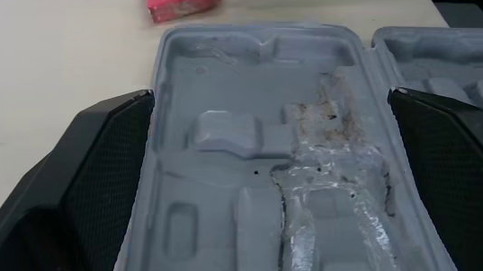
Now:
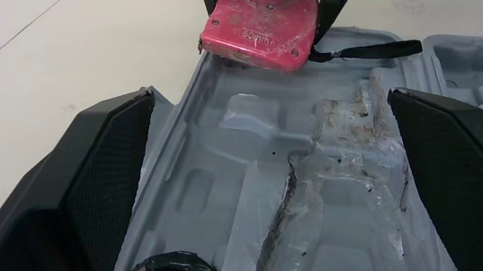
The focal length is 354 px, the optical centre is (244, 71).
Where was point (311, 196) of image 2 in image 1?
[301, 213]
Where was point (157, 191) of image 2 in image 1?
[141, 241]
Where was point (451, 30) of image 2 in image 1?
[388, 17]
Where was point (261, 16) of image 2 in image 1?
moved
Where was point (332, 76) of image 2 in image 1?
[293, 77]
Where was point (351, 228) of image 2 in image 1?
[346, 241]
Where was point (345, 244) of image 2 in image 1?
[345, 259]
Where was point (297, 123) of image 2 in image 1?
[271, 135]
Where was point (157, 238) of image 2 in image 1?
out of view
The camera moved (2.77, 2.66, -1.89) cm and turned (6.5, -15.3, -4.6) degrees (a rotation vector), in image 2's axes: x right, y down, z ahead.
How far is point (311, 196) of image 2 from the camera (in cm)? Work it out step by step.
Match in image 1: (301, 213)
Lens distortion: small
Corrected for the turn = (301, 213) rotated by (-6.5, 15.3, 4.6) degrees = (396, 286)
Disparity in y = 286 − 196 = 90 px
Pixels from centre = 286 − 71 = 215 px
Depth = (focal length × move down − pixels from centre × move ahead) ÷ disparity = (354 × 2.66 − 215 × (-1.89)) ÷ 90 = (941.64 − (-406.35)) ÷ 90 = 1347.99 ÷ 90 = 15.0 cm
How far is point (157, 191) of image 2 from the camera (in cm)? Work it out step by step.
Match in image 1: (141, 241)
Lens distortion: small
Corrected for the turn = (141, 241) rotated by (-6.5, 15.3, 4.6) degrees = (220, 279)
Disparity in y = 279 − 191 = 88 px
Pixels from centre = 279 − 71 = 208 px
Depth = (focal length × move down − pixels from centre × move ahead) ÷ disparity = (354 × 2.66 − 208 × (-1.89)) ÷ 88 = (941.64 − (-393.12)) ÷ 88 = 1334.76 ÷ 88 = 15.2 cm
